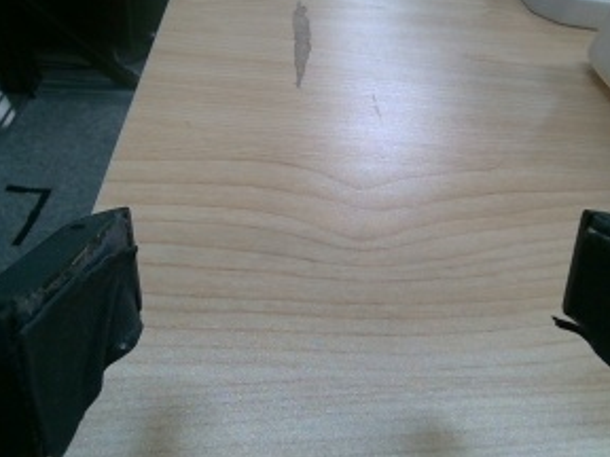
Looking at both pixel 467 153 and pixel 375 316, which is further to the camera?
pixel 467 153

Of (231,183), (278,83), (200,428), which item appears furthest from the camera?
(278,83)

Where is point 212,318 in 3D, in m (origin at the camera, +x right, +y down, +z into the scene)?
(-0.025, 0.025, 0.126)

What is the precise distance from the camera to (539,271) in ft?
0.49

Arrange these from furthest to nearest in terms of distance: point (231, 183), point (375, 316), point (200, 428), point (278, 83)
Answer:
point (278, 83), point (231, 183), point (375, 316), point (200, 428)

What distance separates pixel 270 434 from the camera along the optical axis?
0.11 m

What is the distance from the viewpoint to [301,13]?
257 mm

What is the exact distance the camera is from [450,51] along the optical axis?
0.25m

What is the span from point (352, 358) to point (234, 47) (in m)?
0.17

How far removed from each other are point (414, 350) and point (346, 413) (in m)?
0.03

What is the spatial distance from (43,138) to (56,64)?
1.015 feet

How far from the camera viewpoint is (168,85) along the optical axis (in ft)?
0.64

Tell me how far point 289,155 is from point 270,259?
0.05 meters

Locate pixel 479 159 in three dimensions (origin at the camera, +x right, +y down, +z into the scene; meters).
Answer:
(0.071, -0.028, 0.185)

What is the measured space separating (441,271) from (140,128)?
0.12 metres

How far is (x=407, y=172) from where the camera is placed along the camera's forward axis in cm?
17.5

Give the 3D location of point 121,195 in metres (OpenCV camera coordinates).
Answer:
(-0.061, -0.011, 0.152)

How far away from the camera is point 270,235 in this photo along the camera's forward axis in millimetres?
147

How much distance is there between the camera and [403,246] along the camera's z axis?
5.91 inches

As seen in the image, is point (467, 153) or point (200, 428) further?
point (467, 153)

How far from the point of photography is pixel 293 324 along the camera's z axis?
12.7cm

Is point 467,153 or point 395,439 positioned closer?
point 395,439

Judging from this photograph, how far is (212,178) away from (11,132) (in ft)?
3.93
